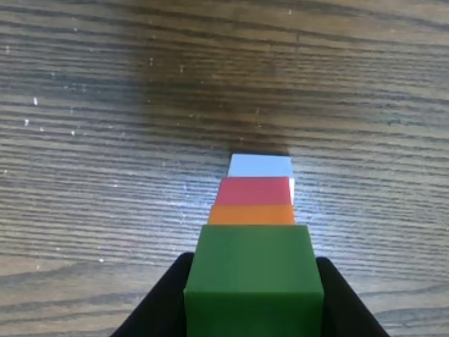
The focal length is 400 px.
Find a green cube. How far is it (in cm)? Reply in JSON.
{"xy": [255, 292], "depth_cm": 7.6}
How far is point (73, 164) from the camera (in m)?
0.18
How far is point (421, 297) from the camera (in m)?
0.20
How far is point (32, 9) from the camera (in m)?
0.16
